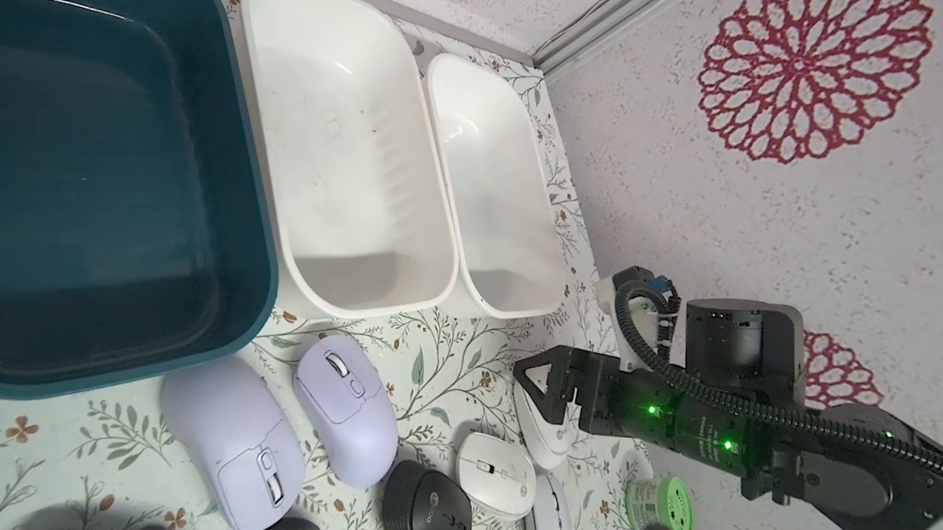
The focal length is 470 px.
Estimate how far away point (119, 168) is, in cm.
30.7
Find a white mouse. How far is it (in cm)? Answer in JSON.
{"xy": [494, 465], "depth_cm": 43.2}
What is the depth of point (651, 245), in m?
0.702
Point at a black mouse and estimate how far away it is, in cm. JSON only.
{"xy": [427, 506], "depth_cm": 36.4}
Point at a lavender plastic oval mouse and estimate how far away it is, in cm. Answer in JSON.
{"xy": [338, 385], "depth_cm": 34.2}
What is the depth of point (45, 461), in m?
0.248
